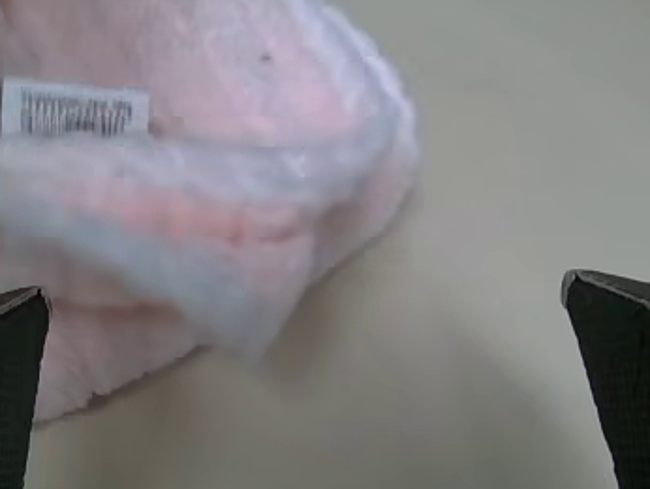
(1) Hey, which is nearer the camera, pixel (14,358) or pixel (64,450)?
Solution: pixel (14,358)
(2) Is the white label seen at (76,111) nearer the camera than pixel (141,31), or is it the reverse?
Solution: white label seen at (76,111)
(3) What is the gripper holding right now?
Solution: Nothing; its jaws are open.
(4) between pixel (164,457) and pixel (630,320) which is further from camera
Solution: pixel (164,457)
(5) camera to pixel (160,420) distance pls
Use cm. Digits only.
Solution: 14.0
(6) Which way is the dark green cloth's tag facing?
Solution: The cloth is pink and whitish, not dark green, and its barcode tag faces the camera.
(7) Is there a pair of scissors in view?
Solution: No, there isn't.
